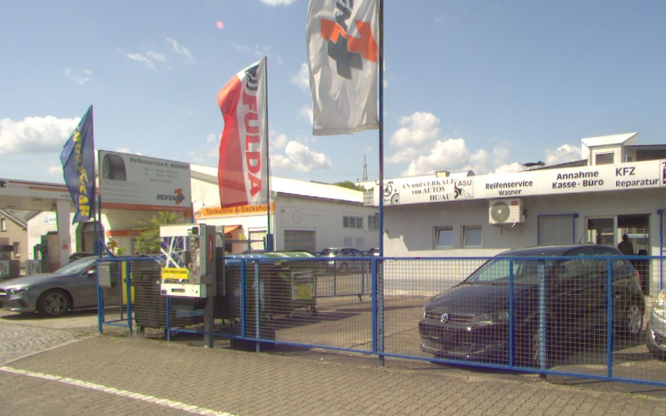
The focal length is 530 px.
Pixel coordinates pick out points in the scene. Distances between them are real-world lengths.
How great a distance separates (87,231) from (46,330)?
37.4m

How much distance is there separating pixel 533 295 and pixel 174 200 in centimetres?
819

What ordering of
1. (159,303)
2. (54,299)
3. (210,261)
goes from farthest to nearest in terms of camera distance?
1. (54,299)
2. (159,303)
3. (210,261)

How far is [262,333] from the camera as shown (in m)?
7.59

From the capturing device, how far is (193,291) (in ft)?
25.8

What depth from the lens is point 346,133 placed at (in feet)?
19.7

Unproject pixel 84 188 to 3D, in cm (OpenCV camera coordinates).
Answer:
(-798, -57, 1846)

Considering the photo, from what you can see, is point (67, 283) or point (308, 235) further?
point (308, 235)

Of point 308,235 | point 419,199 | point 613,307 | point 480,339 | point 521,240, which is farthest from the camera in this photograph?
point 308,235

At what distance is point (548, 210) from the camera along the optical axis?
550 inches

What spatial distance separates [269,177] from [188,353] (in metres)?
6.74

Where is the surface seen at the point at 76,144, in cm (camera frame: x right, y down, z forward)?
(-807, -187, 1822)

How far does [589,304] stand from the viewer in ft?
15.1

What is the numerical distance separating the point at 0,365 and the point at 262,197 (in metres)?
7.00

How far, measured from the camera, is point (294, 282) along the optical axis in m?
11.4

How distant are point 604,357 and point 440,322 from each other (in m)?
2.22

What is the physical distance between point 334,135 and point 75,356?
4.93 m

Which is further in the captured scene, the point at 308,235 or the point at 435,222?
the point at 308,235

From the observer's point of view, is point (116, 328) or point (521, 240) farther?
point (521, 240)

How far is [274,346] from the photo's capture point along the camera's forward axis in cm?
816

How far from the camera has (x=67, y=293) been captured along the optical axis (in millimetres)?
13263

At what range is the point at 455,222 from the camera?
51.7 ft

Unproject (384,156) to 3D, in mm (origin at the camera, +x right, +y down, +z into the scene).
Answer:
(636, -589, 6361)
